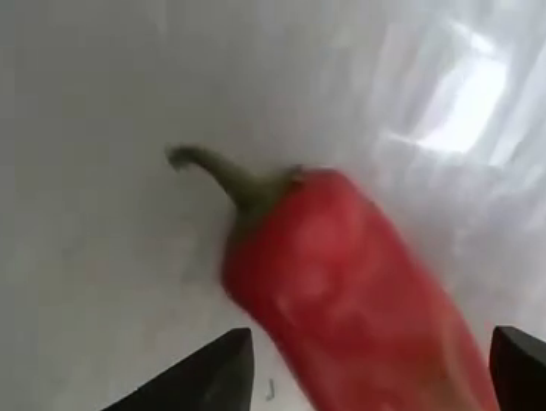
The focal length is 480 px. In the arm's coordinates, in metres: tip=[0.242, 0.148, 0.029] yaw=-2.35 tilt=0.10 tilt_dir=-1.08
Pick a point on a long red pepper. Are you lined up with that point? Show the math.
Long red pepper: at (357, 345)
Where the gripper would land: (366, 342)
Offset right in the picture ≈ -0.002 m
Offset up in the picture ≈ -0.001 m
Picture right, in the arm's axes = (cos(yaw), sin(yaw)) = (cos(-2.35), sin(-2.35)) = (-0.703, -0.711)
Picture up, in the arm's axes = (-sin(yaw), cos(yaw)) = (0.711, -0.703)
Move = offset right · picture right + offset up · picture up = -0.002 · (-0.703, -0.711) + (-0.001) · (0.711, -0.703) = (0.001, 0.002) m
Target = tip + move = (0.242, 0.148) + (0.001, 0.002) = (0.243, 0.150) m
Length of the move = √(0.001² + 0.002²) = 0.002 m
Lined up (within 0.02 m)? 0.002 < 0.02, so yes
